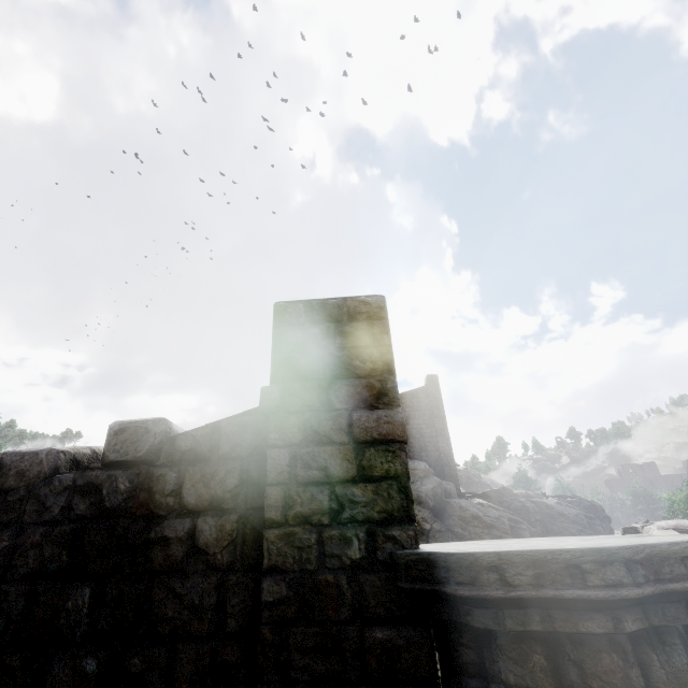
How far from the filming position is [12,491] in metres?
3.58

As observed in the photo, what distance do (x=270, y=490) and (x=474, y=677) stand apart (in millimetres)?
1948

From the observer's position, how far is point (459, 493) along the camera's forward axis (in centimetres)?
3284

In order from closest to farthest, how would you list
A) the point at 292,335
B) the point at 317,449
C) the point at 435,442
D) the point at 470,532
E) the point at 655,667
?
the point at 655,667 → the point at 317,449 → the point at 292,335 → the point at 470,532 → the point at 435,442

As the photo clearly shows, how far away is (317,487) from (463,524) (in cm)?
2618

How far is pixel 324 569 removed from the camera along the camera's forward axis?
278 centimetres

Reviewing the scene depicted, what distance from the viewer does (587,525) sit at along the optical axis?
30.7m

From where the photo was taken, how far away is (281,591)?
2730 millimetres

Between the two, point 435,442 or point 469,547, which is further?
point 435,442

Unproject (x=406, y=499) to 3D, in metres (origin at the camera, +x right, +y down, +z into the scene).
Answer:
(0.54, 1.34, 2.96)

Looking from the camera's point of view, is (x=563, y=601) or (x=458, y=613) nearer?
(x=563, y=601)

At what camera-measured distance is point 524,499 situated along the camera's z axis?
98.0ft

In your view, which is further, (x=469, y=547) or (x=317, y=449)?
(x=317, y=449)

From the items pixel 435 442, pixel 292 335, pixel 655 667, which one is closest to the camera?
pixel 655 667

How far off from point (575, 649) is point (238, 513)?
2.69 meters

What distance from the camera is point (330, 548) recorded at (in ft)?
9.32

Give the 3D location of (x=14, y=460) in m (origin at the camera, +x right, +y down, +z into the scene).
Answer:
(-3.51, 1.24, 3.66)

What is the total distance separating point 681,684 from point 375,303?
136 inches

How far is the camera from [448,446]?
3506 centimetres

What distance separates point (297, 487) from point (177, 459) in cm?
140

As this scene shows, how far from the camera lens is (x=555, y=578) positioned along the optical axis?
199 cm

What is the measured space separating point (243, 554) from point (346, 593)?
103 cm

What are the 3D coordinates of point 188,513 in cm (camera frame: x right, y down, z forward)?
(-150, 164, 332)
